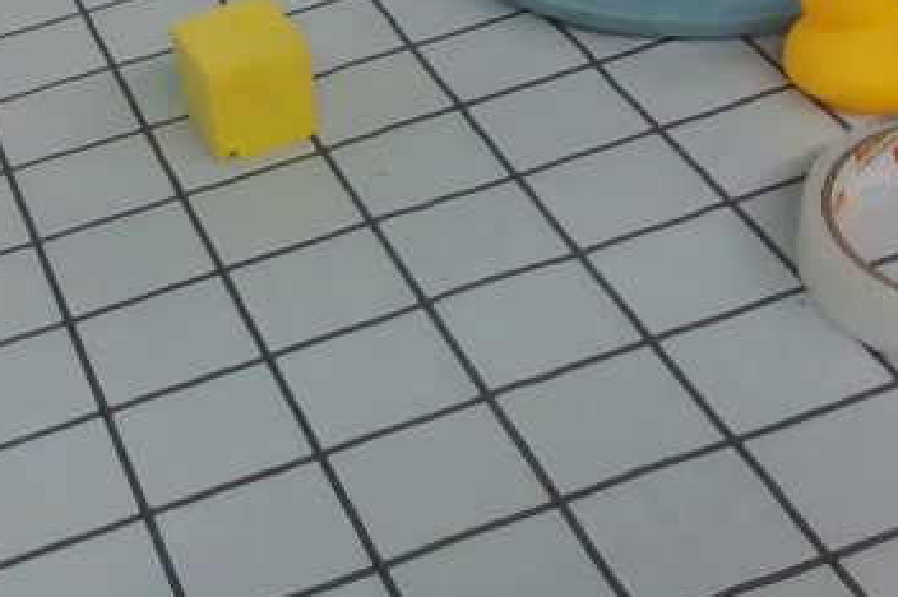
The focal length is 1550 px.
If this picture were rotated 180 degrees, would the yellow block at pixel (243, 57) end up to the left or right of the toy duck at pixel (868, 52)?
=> right
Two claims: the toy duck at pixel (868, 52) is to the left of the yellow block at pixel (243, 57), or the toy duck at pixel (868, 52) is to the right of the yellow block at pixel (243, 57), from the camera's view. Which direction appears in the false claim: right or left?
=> left
